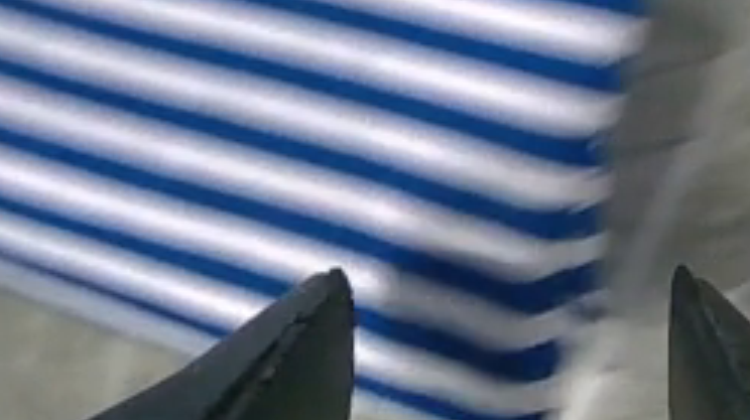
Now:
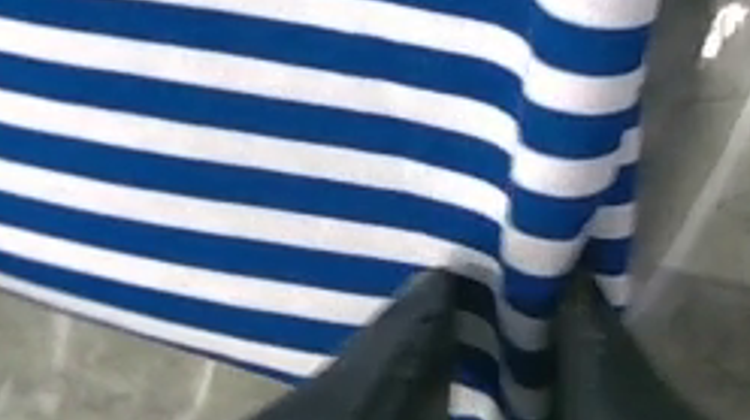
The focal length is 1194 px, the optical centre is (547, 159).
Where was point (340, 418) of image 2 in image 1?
on the gripper
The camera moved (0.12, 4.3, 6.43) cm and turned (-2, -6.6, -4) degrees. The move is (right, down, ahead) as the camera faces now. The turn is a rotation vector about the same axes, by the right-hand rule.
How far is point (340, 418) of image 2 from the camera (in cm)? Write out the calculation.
Same point in image 1: it moves with the camera, so can't triangulate
Depth by eye ≈ 9.7 cm
